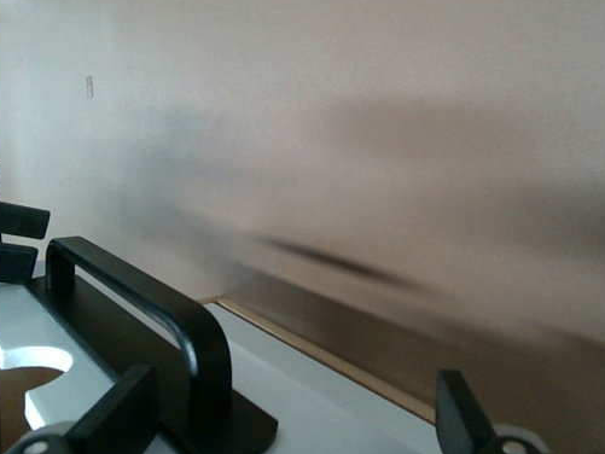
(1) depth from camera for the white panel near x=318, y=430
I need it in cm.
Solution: approximately 16.7 cm
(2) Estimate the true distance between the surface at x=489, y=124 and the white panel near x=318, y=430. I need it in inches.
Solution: approximately 6.4 in
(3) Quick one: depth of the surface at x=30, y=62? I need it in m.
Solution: approximately 0.862 m
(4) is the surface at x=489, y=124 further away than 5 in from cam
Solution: yep
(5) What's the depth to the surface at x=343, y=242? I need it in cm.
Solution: approximately 31.4 cm
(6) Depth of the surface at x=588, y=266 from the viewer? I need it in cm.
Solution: approximately 19.9 cm
